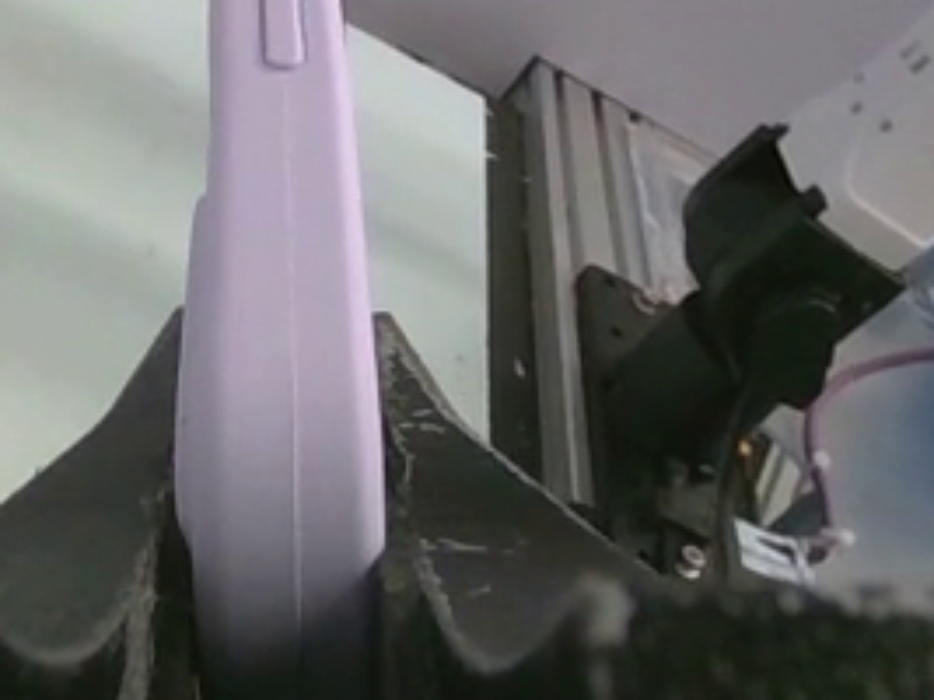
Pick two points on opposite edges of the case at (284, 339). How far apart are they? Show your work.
True span ≈ 1.3 cm
Opposite edges: (183, 339), (372, 339)
Apparent span = 372 − 183 = 189 px
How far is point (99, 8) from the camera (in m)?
0.68
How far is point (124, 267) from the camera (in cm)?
54.7
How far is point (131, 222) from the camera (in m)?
0.57
